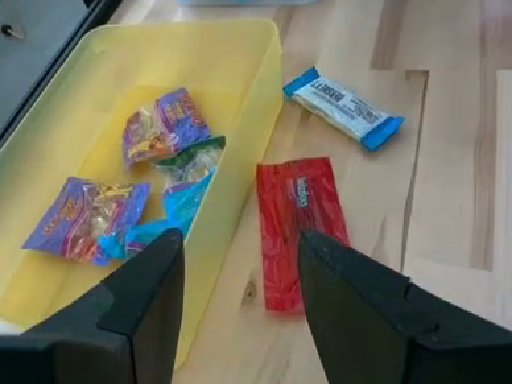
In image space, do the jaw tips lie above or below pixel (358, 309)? Above
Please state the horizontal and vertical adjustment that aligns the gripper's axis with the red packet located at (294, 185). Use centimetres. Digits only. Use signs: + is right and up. (+5.2, -5.3)
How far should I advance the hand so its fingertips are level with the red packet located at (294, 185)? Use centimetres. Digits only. 17.6
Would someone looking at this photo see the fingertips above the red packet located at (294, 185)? No
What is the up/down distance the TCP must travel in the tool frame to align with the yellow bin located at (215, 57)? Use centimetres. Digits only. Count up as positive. +2.3
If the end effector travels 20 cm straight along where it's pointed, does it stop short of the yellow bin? Yes
